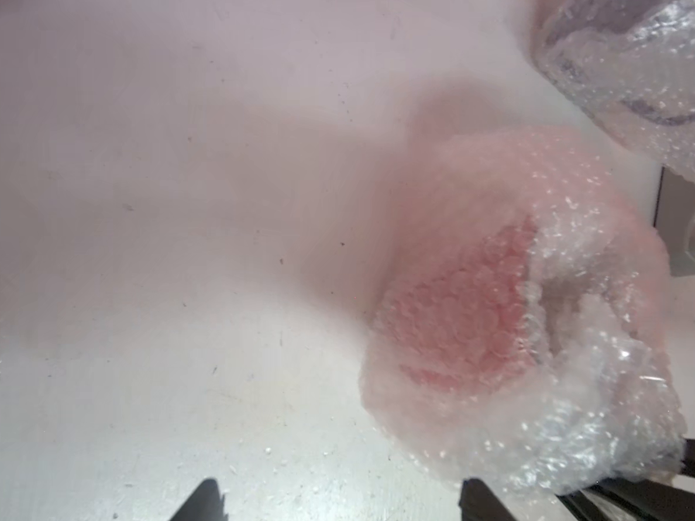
- Estimate the camera's range to the red mug at (461, 327). Reply in plain English.
- It's roughly 156mm from the lens.
- From pixel (399, 44), how far is the red mug at (461, 327)? Reply in plain English.
- About 165mm, straight-line.
- Quick one: pixel (114, 494) or pixel (317, 95), which is farther out from the camera? Reply in plain English.
- Pixel (317, 95), by depth.
- Pixel (434, 64): less than 400mm from camera? Write 1 for yes and 0 for no.
- 1
- Distance from pixel (260, 402) to pixel (114, 494)? Reply in plain English.
- The distance is about 69mm.
